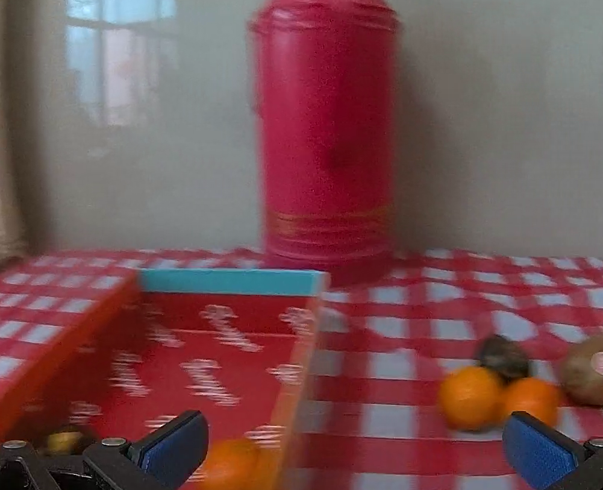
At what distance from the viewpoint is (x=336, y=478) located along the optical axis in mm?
216

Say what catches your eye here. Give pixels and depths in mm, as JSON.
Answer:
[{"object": "tall pink thermos", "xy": [328, 107], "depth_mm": 390}, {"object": "shallow red box", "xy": [213, 354], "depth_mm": 342}, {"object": "kiwi", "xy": [599, 378], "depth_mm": 230}, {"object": "dark fruit", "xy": [65, 440], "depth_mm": 201}]

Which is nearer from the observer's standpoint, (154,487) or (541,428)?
(154,487)

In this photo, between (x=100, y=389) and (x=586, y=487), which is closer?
(x=586, y=487)

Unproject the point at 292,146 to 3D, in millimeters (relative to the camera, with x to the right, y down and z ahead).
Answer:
(-10, -93, 419)

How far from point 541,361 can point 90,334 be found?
338 millimetres

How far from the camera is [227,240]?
62.3cm

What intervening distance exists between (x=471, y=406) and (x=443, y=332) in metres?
0.132

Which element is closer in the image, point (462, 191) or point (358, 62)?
point (358, 62)

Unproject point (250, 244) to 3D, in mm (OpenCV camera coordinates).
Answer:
(-70, -1, 615)

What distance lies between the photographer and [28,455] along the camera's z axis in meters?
0.078

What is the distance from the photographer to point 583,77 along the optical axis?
18.17 inches

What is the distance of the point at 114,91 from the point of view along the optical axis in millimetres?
595

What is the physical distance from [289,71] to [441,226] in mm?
285

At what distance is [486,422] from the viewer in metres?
0.230

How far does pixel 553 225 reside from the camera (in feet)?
1.716

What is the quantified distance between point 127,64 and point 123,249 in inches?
10.90

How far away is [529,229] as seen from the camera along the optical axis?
20.98 inches
